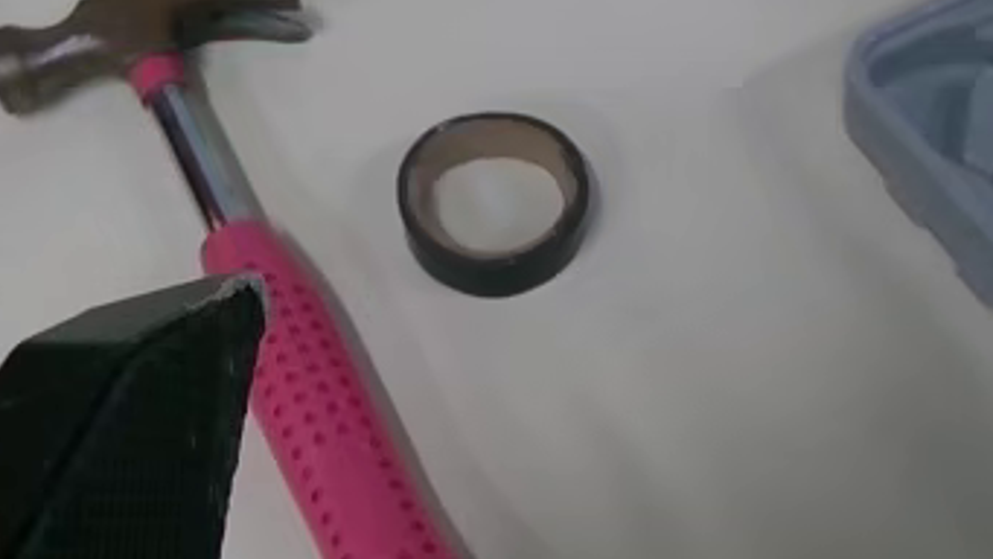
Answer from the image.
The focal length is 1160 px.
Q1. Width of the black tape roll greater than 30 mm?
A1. Yes.

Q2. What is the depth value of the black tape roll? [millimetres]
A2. 261 mm.

